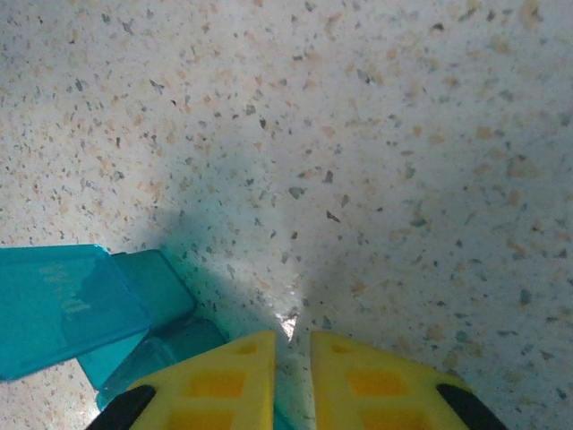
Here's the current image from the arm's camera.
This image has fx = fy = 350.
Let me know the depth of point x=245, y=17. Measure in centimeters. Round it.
10
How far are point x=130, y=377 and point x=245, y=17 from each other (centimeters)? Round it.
11
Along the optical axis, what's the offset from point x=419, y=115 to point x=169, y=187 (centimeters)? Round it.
4
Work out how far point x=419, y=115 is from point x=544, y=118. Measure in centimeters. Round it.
2
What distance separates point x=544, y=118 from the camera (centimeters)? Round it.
7
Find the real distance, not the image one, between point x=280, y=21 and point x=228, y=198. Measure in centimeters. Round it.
5
